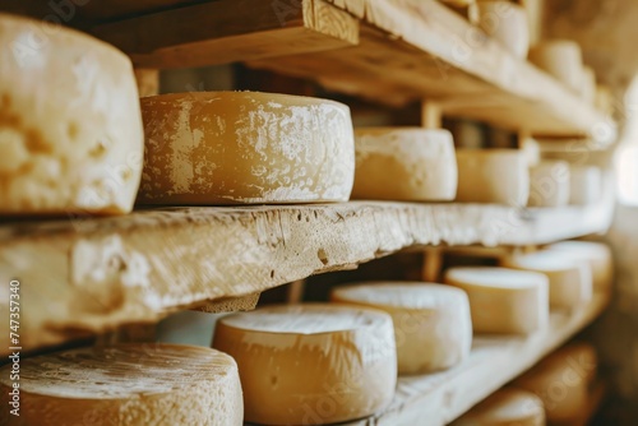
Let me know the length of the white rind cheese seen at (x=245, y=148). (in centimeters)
24 centimetres, roughly.
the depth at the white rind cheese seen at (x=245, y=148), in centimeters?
Depth: 121 centimetres.
